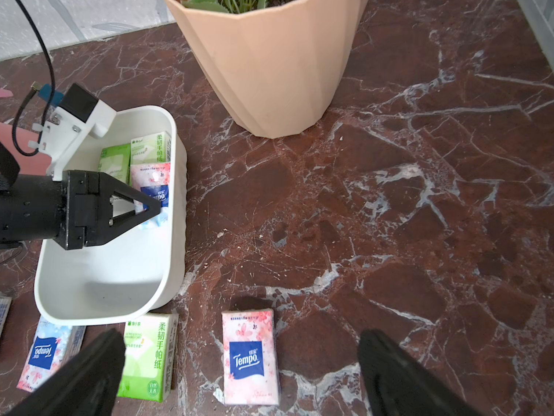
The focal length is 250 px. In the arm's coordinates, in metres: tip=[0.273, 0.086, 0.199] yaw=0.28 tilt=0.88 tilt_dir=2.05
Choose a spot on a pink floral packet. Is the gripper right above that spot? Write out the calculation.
Pink floral packet: pixel (152, 183)
Where the gripper would land: (283, 317)
Error right in the image ≈ -0.147 m
Error up in the image ≈ 0.140 m
Image right, in the arm's axes = (cos(yaw), sin(yaw)) = (cos(0.28), sin(0.28)) = (0.961, 0.276)
Image up, in the arm's axes = (-sin(yaw), cos(yaw)) = (-0.276, 0.961)
Move = error right × image right + error up × image up = -0.147 × (0.961, 0.276) + 0.140 × (-0.276, 0.961) = (-0.180, 0.094) m
Goal = tip + move = (0.273, 0.086) + (-0.180, 0.094) = (0.093, 0.180) m
Length of the move = √((-0.180)² + 0.094²) = 0.203 m
Lined up (within 0.02 m)? 0.203 ≥ 0.02, so no
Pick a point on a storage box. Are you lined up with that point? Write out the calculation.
Storage box: pixel (109, 291)
Where the gripper would land: (283, 317)
Error right in the image ≈ -0.219 m
Error up in the image ≈ 0.026 m
Image right, in the arm's axes = (cos(yaw), sin(yaw)) = (cos(0.28), sin(0.28)) = (0.961, 0.276)
Image up, in the arm's axes = (-sin(yaw), cos(yaw)) = (-0.276, 0.961)
Move = error right × image right + error up × image up = -0.219 × (0.961, 0.276) + 0.026 × (-0.276, 0.961) = (-0.218, -0.035) m
Goal = tip + move = (0.273, 0.086) + (-0.218, -0.035) = (0.055, 0.051) m
Length of the move = √((-0.218)² + (-0.035)²) = 0.221 m
Lined up (within 0.02 m)? 0.221 ≥ 0.02, so no
